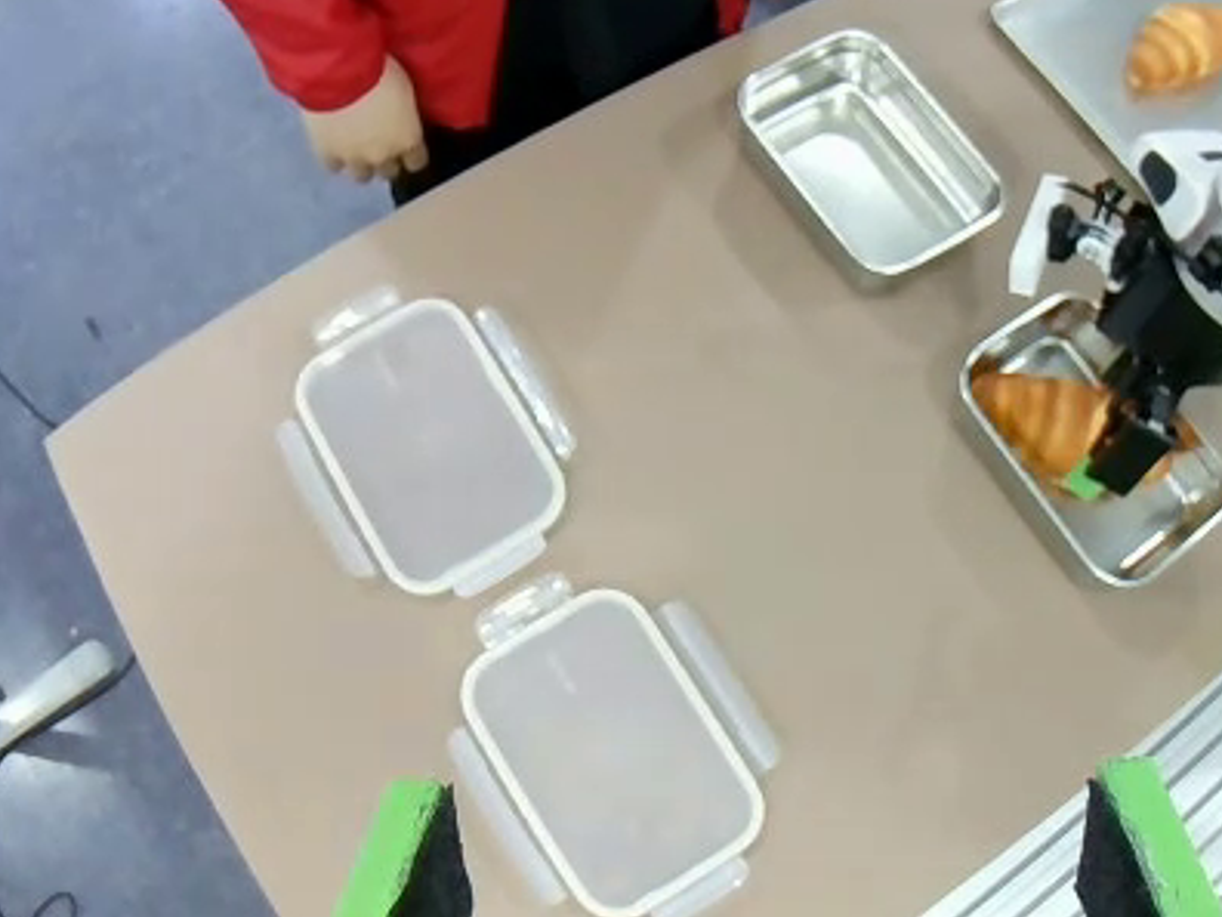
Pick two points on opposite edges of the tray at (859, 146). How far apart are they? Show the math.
True span ≈ 18.1 cm
Edge pixels: (793, 56), (942, 252)
Apparent span = √((942 − 793)² + (252 − 56)²) = 246 px
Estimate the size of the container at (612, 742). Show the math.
True span ≈ 18.8 cm
Edge pixels: (578, 903), (644, 608)
Apparent span = √((644 − 578)² + (903 − 608)²) = 302 px
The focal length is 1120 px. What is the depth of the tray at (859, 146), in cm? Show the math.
Distance = focal length × true span / apparent span = 1120 × 18.1 / 246 = 82.4 cm
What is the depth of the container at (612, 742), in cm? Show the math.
Distance = focal length × true span / apparent span = 1120 × 18.8 / 302 = 69.7 cm
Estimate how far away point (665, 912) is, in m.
0.64
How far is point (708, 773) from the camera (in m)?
0.67
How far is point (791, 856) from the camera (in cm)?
66.2
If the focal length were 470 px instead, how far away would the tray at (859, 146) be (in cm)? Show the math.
Distance = focal length × true span / apparent span = 470 × 18.1 / 246 = 34.6 cm
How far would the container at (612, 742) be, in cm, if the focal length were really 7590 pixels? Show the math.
Distance = focal length × true span / apparent span = 7590 × 18.8 / 302 = 472.5 cm
